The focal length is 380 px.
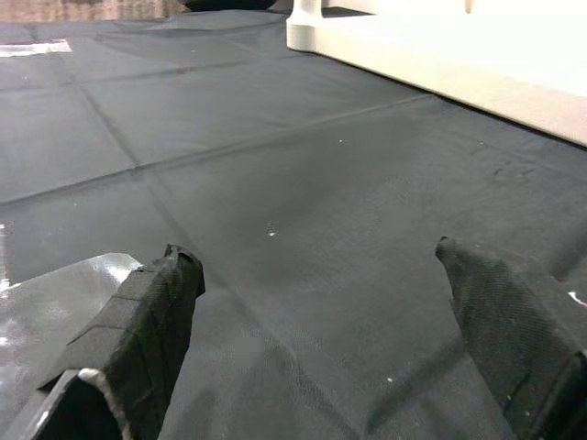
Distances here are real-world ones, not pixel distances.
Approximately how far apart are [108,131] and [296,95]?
0.599 ft

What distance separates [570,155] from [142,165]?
333 mm

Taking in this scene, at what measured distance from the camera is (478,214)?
23.2 cm

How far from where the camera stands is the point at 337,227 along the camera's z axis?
8.52 inches

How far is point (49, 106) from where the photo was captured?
1.125 ft

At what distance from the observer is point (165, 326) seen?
7.9 centimetres

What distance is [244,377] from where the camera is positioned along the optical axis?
0.140 m

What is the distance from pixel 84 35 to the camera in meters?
0.567

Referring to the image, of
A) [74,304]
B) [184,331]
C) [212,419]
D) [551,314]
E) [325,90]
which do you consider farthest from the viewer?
[325,90]

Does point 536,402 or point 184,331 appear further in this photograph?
point 184,331

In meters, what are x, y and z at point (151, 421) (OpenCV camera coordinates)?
(-0.028, 0.039, 0.073)

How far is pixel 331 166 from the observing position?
10.77 inches

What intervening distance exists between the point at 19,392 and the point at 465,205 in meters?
0.241

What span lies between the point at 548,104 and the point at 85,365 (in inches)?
15.10

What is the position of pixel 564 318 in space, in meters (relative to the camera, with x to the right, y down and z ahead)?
(0.047, 0.017, 0.065)

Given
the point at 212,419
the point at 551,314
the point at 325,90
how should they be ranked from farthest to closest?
1. the point at 325,90
2. the point at 212,419
3. the point at 551,314

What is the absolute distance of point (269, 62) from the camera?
476mm

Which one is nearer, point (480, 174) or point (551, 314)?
point (551, 314)

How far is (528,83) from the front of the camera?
12.97 inches

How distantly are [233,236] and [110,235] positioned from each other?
0.216 feet

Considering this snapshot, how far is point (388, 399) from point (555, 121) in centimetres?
30.5

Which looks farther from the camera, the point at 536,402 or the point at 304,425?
the point at 304,425

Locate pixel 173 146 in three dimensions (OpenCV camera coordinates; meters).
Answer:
(-0.094, -0.057, 0.290)
